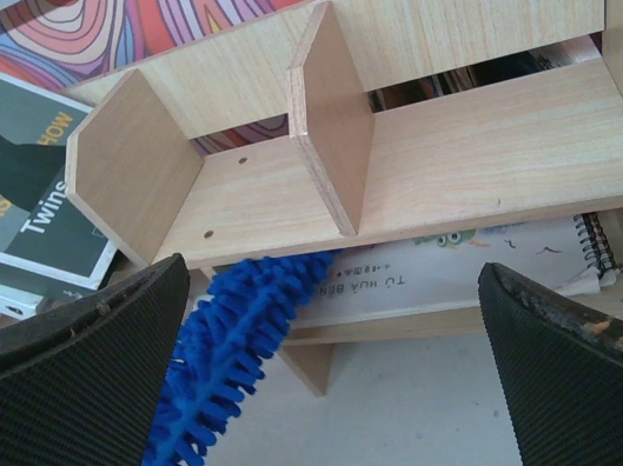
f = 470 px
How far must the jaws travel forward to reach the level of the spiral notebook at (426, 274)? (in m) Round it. About 0.14 m.
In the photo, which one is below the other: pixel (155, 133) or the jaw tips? In the photo, the jaw tips are below pixel (155, 133).
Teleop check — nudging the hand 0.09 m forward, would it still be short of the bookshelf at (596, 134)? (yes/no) yes
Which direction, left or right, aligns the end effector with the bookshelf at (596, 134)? Right, I think.
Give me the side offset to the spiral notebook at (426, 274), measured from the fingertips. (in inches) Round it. It comes to 3 in to the right.
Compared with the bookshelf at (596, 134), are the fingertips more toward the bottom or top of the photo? The fingertips are nearer the bottom of the photo than the bookshelf at (596, 134).
